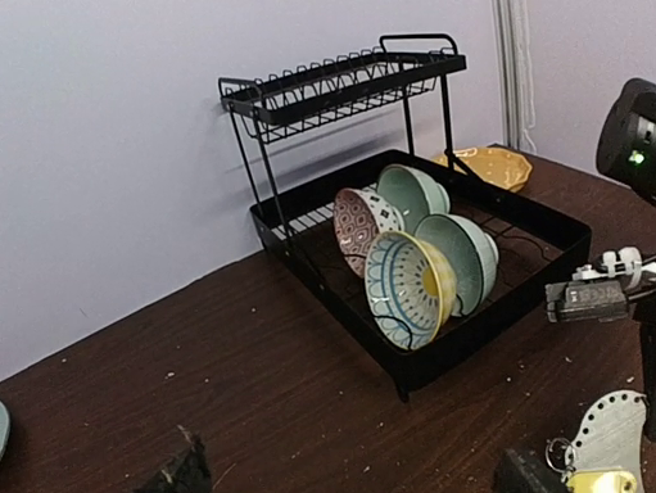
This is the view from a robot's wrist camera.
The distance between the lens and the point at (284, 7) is 21.8in.
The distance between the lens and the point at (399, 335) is 17.3in.
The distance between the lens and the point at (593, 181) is 25.3in.
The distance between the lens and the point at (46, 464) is 15.3in.
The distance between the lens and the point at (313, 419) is 15.5in.
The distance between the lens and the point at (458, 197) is 24.6in.
